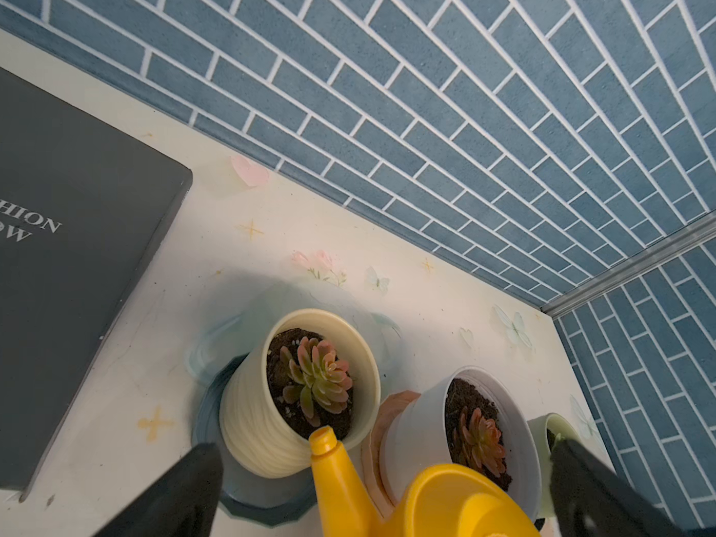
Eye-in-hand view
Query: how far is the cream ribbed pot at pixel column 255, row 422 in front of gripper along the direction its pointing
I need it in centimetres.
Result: 9.9 cm ahead.
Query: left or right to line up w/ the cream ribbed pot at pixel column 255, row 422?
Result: Left.
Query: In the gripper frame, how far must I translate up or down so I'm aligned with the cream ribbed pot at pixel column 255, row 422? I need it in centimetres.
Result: It's 12.0 cm down in the gripper's frame.
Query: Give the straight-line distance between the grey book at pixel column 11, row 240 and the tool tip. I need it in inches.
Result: My estimate: 12.1 in.
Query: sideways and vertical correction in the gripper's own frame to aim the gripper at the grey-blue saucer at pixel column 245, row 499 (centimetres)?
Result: It's 11.2 cm left and 20.3 cm down.
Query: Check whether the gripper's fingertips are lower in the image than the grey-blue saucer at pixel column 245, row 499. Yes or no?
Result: No.
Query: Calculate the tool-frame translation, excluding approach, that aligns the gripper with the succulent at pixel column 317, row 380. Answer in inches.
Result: Move the gripper 2.1 in left and 4.6 in down.
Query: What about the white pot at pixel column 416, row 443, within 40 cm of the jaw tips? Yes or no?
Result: yes
